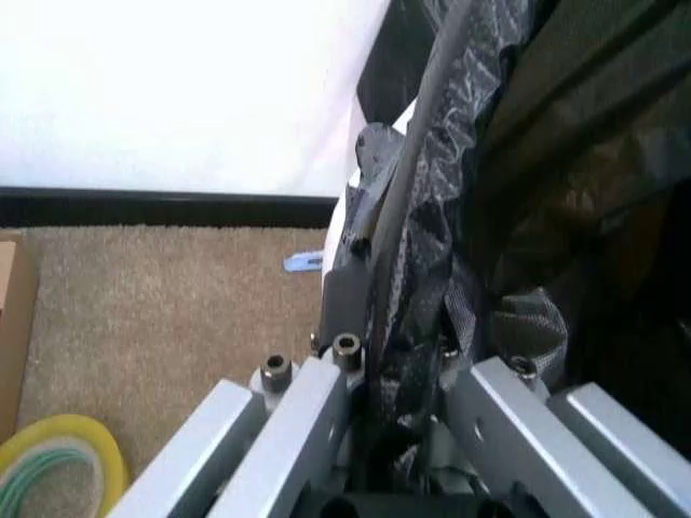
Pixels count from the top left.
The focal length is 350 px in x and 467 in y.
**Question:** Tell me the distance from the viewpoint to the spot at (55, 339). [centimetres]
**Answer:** Looks like 42.2 centimetres.

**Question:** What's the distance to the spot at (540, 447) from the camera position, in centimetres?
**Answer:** Maybe 6.8 centimetres.

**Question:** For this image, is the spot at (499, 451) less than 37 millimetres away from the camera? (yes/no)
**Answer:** no

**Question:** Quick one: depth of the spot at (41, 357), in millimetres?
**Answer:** Roughly 409 millimetres.

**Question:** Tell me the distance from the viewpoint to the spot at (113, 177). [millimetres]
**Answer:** 457 millimetres from the camera.

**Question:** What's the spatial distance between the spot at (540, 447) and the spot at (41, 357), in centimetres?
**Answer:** About 52.4 centimetres.

